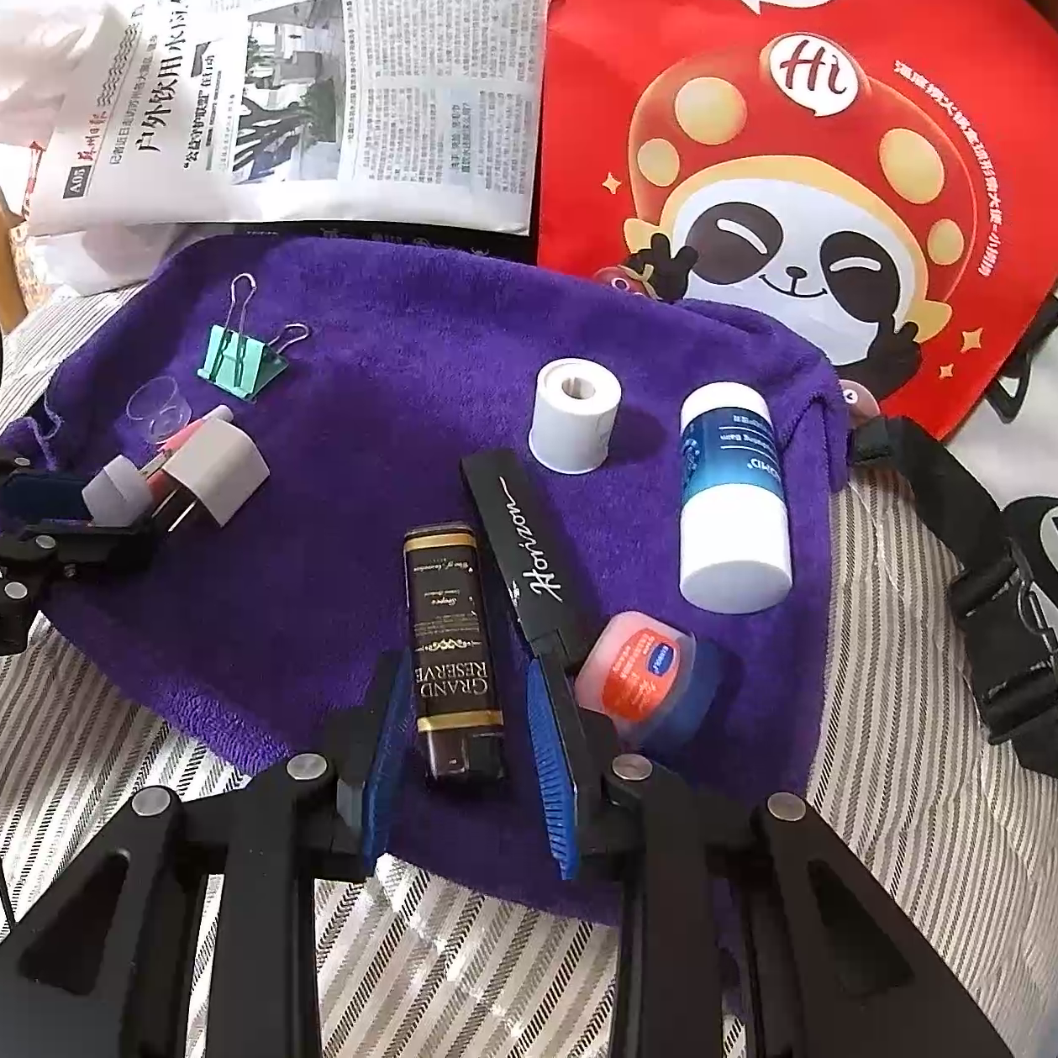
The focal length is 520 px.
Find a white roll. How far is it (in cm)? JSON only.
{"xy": [576, 399], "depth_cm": 17.5}
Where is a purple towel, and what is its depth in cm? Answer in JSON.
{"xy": [259, 623], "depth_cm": 15.7}
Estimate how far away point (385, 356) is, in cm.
21.8
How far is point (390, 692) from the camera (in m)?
0.099
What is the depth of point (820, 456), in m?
0.149
